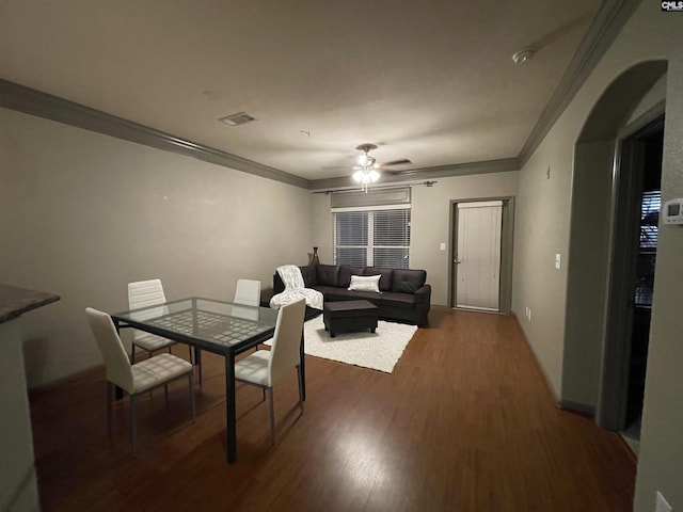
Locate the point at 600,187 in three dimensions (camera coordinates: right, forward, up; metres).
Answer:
(1.88, 2.00, 0.50)

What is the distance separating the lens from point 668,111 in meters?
1.07

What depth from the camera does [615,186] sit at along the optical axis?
1865mm

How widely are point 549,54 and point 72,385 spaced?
4.81 m

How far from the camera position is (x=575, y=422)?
206cm

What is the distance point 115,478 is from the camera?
5.29ft

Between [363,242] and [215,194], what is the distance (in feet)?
10.1

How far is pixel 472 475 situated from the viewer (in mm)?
1626

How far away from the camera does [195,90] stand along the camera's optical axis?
2.36 meters

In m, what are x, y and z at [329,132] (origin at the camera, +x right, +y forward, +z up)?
(-0.15, 3.33, 1.50)

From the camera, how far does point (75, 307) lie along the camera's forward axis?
269cm

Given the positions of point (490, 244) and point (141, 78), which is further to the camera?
point (490, 244)

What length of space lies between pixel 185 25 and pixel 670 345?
2.82 meters

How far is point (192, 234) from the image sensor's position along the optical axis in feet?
12.3

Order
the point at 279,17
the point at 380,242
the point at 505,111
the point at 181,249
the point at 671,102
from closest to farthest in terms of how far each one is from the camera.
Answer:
the point at 671,102
the point at 279,17
the point at 505,111
the point at 181,249
the point at 380,242

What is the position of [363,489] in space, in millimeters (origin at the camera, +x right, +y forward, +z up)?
(123, 1541, -1311)

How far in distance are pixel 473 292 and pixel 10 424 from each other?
18.1 ft

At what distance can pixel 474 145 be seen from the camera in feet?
12.7

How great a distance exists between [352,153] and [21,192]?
3575 millimetres

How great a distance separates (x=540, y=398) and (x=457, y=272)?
3.03 meters

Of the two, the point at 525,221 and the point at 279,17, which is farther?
the point at 525,221

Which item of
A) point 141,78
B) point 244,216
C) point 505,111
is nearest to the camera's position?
point 141,78

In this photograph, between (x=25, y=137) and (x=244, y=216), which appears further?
(x=244, y=216)
